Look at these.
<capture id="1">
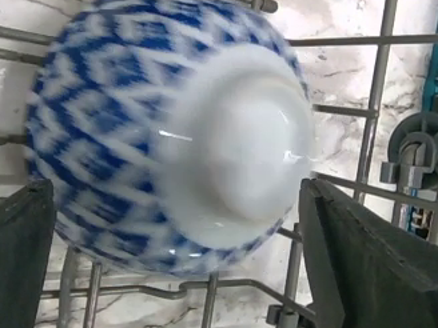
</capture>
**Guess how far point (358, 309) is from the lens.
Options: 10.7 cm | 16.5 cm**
10.7 cm

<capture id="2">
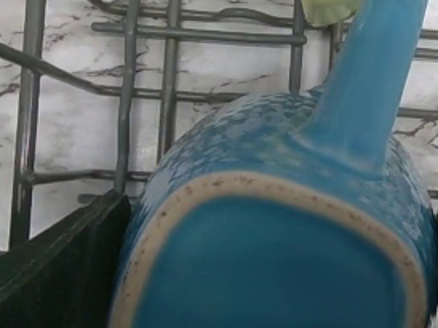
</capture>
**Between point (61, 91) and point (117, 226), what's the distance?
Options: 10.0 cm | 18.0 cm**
10.0 cm

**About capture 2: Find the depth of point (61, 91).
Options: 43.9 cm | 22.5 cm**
22.5 cm

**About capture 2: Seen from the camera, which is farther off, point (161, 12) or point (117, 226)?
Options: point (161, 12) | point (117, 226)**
point (161, 12)

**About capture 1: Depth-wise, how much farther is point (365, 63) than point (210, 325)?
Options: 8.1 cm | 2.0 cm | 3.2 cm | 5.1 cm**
5.1 cm

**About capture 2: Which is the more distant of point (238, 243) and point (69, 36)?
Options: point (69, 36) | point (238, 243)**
point (69, 36)

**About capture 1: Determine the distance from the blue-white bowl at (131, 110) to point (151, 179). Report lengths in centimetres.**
1.9 cm

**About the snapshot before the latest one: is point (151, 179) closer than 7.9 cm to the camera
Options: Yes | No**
No

